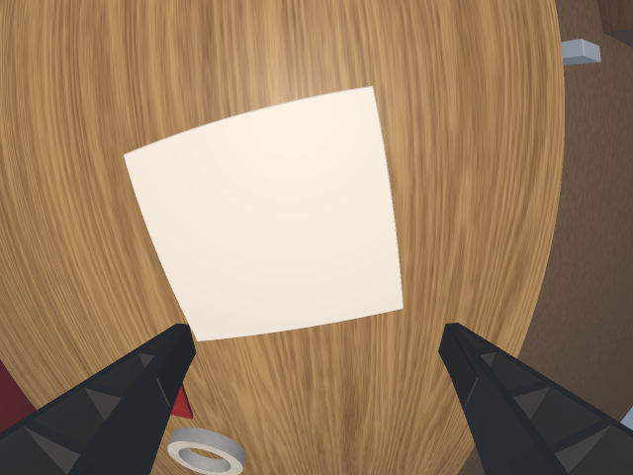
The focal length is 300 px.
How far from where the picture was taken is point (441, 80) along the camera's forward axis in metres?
0.183

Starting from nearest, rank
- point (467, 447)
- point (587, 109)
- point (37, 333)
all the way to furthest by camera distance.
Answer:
point (37, 333) → point (467, 447) → point (587, 109)

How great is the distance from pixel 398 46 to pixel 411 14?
0.028 metres

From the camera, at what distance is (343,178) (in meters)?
0.174

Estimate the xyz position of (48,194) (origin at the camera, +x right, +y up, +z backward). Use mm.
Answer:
(-252, 41, -207)

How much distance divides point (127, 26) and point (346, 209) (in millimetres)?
218

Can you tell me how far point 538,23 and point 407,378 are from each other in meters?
0.359

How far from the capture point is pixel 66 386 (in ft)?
1.019

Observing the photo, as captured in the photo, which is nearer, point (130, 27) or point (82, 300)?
point (130, 27)

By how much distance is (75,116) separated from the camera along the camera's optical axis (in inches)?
7.22

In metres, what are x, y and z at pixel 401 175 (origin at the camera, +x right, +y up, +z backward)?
(0.061, 0.044, -0.209)

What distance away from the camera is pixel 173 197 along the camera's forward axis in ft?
0.579

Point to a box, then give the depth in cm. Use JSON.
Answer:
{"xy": [274, 217], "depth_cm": 18.2}

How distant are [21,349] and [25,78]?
0.393m

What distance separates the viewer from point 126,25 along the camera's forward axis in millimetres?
160

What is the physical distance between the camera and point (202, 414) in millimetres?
310

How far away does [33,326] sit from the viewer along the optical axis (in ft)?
0.880
